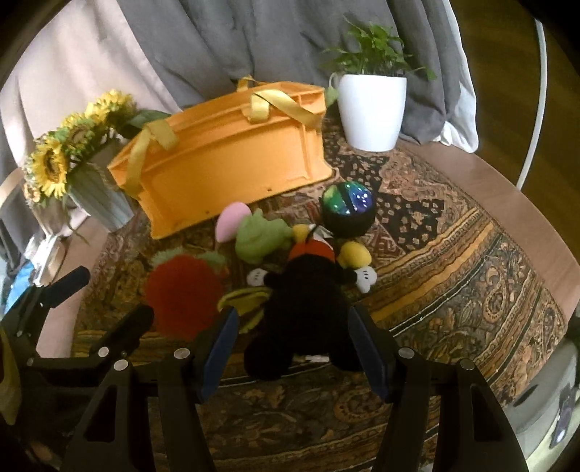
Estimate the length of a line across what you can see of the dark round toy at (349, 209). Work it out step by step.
Actual span ~ 5.7 cm
Opposite edges: (321, 214), (375, 205)
Span in the image = sqrt((375 - 321)**2 + (214 - 205)**2) = 55 px
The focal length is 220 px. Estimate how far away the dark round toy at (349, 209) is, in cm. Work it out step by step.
Distance from the camera = focal length * actual span / span in the image = 220 * 5.7 / 55 = 22.8 cm
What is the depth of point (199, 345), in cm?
7.9
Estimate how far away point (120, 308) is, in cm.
22.7
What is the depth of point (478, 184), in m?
0.289
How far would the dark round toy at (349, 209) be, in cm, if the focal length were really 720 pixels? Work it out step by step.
Distance from the camera = focal length * actual span / span in the image = 720 * 5.7 / 55 = 74.6 cm
